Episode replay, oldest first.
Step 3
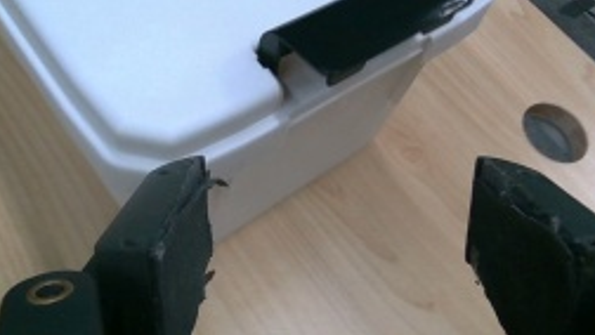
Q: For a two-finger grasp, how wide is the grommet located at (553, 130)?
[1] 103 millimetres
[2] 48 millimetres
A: [2] 48 millimetres
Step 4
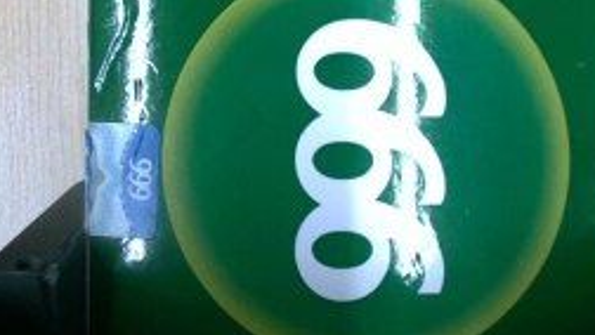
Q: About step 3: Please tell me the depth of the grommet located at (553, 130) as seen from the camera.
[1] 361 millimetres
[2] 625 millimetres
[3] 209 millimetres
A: [1] 361 millimetres
